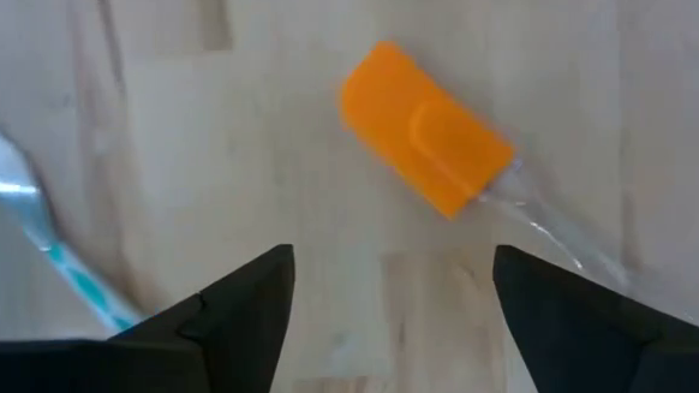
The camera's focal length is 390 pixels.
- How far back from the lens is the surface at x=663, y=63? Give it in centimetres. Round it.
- About 13cm
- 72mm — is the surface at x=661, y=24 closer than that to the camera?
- No
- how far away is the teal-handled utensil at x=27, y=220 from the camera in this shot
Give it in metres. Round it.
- About 0.15m
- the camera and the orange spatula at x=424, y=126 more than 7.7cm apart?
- Yes
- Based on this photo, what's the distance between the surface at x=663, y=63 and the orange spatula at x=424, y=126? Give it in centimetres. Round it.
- About 8cm
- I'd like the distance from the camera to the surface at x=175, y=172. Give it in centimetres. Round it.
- About 15cm
